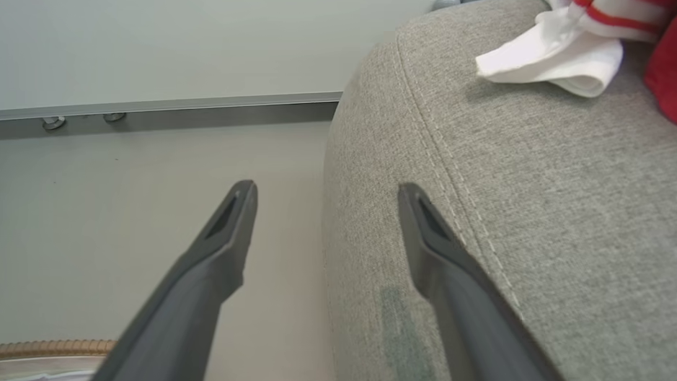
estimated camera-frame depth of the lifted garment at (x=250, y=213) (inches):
no lifted garment in this image
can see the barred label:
no
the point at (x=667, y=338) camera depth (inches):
4.0
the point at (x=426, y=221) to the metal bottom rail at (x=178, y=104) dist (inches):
22.3
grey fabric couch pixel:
(x=573, y=228)
